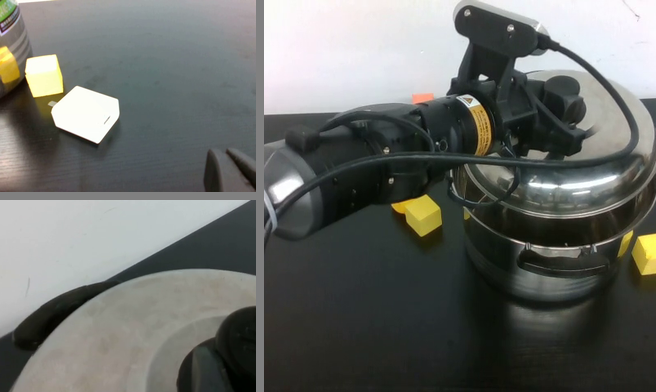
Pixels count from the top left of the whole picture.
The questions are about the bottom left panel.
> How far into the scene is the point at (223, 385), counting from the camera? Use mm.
About 85 millimetres
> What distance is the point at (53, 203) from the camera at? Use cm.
About 34 centimetres
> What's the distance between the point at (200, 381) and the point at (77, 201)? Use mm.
About 304 millimetres
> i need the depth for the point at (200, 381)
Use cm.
About 9 centimetres
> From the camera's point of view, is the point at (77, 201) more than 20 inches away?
Nope
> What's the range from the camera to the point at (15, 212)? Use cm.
About 32 centimetres
